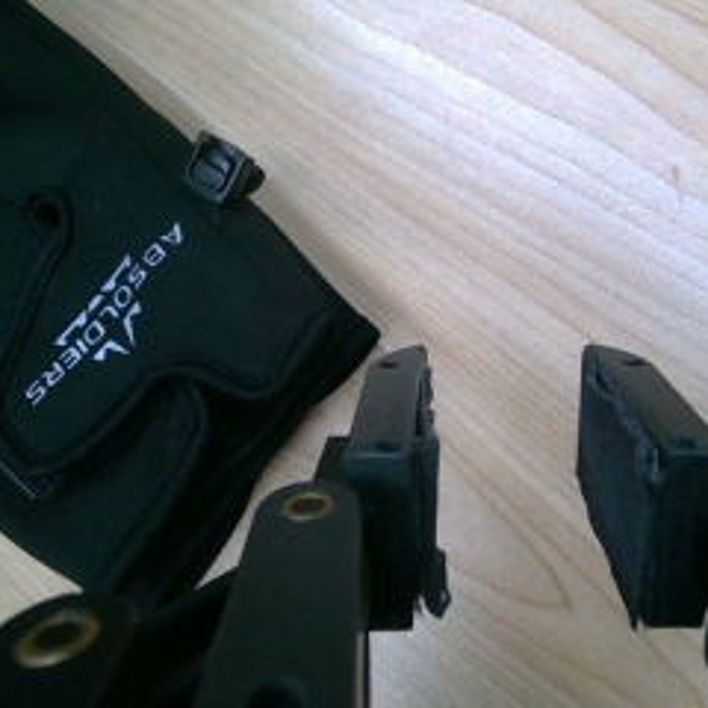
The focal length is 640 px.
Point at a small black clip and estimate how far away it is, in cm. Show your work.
Location: (222, 172)
Edge pixels: (207, 199), (237, 148)
Apparent size = sqrt((237 - 207)**2 + (199 - 148)**2) = 59 px
Actual size ~ 1.4 cm
Depth = focal length * actual size / apparent size = 640 * 1.4 / 59 = 15.2 cm
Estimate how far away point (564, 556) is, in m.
0.15
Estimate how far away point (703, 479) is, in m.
0.07
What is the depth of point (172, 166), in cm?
16.2
